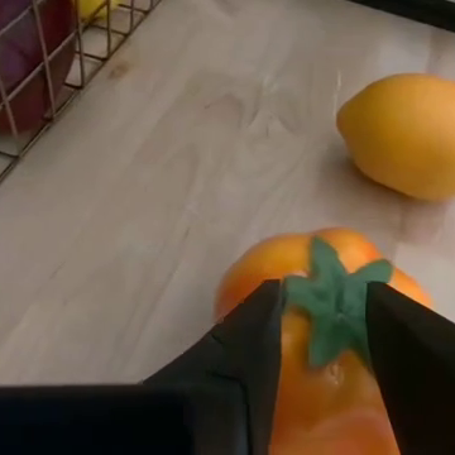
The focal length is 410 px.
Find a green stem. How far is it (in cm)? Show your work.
Pixel: (331, 303)
Opposite edges: (313, 366), (342, 262)
Apparent span = √((342 - 313)² + (366 - 262)²) = 108 px
Real span ≈ 3.0 cm
Distance = focal length · real span / apparent span = 410 · 3.0 / 108 = 11.4 cm
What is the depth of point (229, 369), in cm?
6.2
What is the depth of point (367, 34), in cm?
30.4
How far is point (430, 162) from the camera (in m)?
0.186
